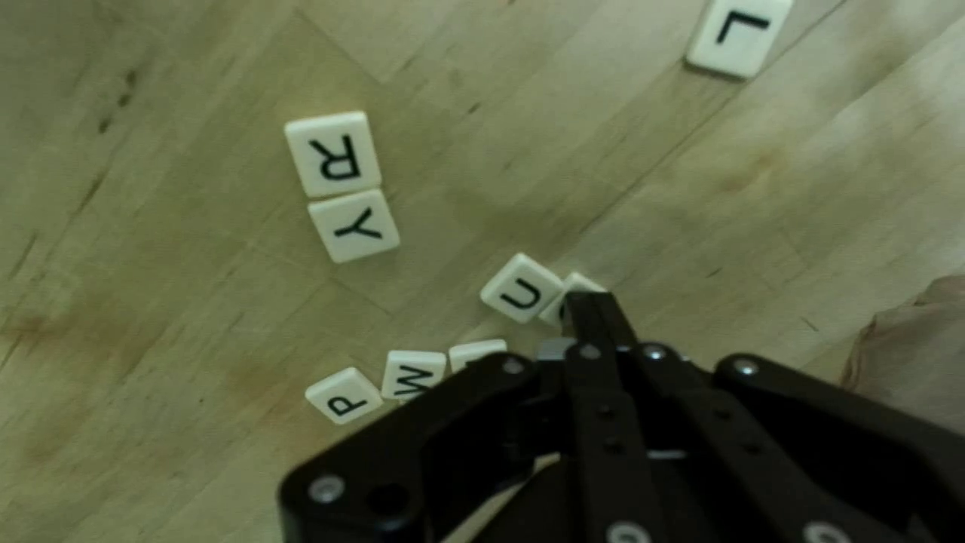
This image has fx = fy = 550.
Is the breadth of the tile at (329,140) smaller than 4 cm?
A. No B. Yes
B
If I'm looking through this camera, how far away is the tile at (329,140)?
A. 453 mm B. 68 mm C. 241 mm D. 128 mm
D
